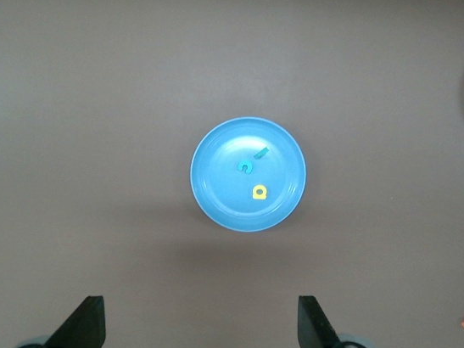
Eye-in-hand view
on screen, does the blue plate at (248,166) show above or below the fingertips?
The blue plate at (248,166) appears above the fingertips in the shot.
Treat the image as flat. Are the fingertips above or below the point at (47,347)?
In the image, the fingertips are above the point at (47,347).
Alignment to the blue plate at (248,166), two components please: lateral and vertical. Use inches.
Shift it 2.1 inches to the right and 1.8 inches up.
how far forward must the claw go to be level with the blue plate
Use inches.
Around 16.5 inches to go.
